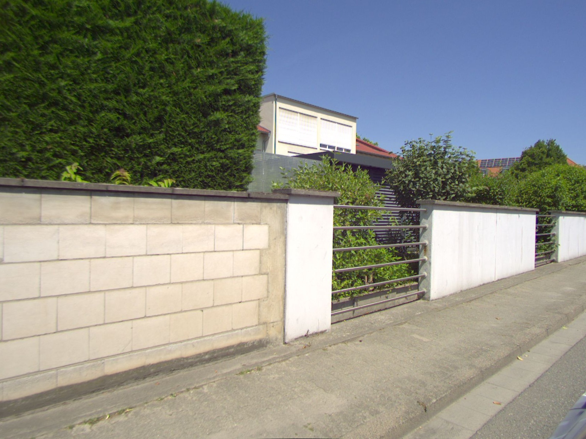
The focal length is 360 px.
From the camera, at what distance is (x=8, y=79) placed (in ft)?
9.86

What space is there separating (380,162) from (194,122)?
550cm

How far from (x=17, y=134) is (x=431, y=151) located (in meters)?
6.50

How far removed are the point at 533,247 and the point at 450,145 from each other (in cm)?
438

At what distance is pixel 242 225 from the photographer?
357 centimetres

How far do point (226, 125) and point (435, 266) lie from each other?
4001mm

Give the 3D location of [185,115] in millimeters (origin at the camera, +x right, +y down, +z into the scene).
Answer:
(-1168, -1089, 3977)

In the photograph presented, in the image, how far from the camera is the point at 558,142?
53.3 meters

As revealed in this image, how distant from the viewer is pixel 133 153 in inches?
146

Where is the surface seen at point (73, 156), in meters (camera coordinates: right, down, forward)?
(-2.03, -0.56, 3.40)

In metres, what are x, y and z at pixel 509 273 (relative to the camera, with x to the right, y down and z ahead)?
(4.85, 1.16, 8.05)

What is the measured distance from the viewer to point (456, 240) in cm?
641

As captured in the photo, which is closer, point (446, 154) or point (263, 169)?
point (263, 169)

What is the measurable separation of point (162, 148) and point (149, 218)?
114cm

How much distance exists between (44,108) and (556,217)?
13.0 metres

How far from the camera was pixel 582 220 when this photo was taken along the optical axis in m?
12.7

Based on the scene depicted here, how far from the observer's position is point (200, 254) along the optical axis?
3.30 m

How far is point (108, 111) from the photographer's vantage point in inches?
138

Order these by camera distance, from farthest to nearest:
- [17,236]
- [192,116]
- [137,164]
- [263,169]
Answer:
[263,169], [192,116], [137,164], [17,236]

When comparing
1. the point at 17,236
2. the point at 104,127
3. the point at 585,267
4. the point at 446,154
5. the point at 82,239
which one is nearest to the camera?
the point at 17,236

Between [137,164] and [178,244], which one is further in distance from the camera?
[137,164]

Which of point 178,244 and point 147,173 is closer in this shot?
point 178,244

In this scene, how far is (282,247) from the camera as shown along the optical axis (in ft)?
12.7
